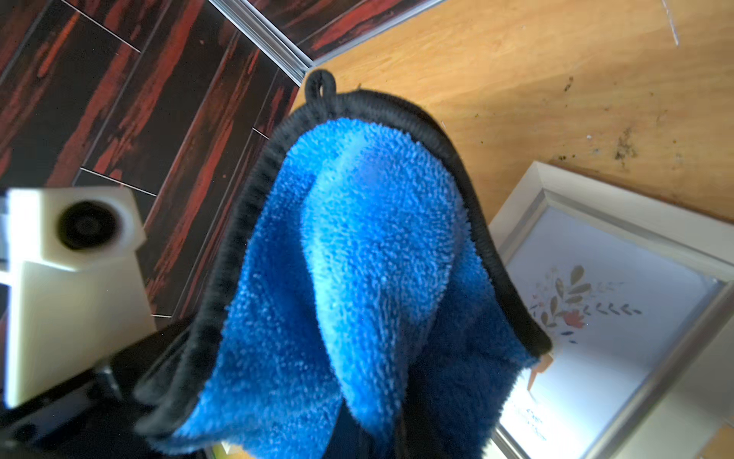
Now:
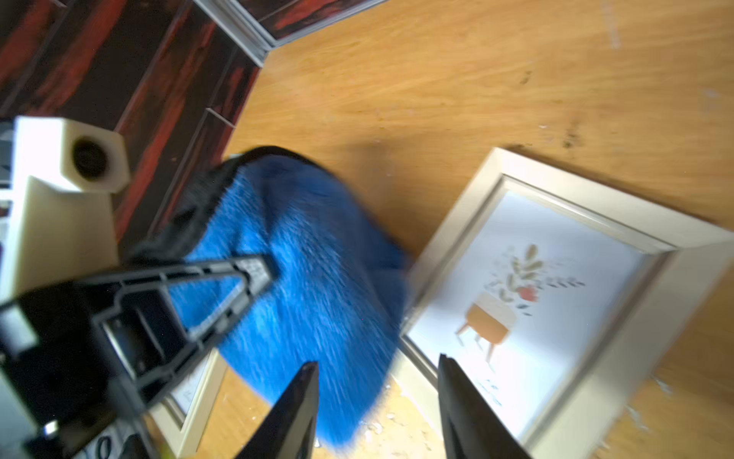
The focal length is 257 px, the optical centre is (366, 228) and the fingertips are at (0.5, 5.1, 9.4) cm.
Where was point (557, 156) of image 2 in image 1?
[607, 169]
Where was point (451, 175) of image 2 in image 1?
[487, 189]
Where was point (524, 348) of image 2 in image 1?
[573, 376]
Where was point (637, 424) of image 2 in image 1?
out of view
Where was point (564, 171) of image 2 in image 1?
[613, 185]
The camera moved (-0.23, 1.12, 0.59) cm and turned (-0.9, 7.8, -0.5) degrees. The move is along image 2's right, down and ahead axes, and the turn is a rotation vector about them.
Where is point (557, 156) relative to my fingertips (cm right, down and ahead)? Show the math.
Match in image 1: (607, 169)
Lens distortion: small, but non-square pixels can throw off triangulation
Depth ≈ 20.5 cm
Right of the camera ≈ 15.3 cm
Down from the camera ≈ -5.4 cm
Offset = (right, down, depth) - fingertips = (15.3, -5.4, 20.5) - (0.5, 5.1, 9.4) = (14.8, -10.5, 11.1) cm
Is that point where the fingertips would close? no
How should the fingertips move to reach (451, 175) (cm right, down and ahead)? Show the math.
Match in image 1: (487, 189)
Lens distortion: small, but non-square pixels can throw off triangulation
Depth ≈ 24.9 cm
Right of the camera ≈ 8.3 cm
Down from the camera ≈ -4.8 cm
Offset = (right, down, depth) - fingertips = (8.3, -4.8, 24.9) - (0.5, 5.1, 9.4) = (7.8, -9.9, 15.5) cm
Is that point where the fingertips would close? no
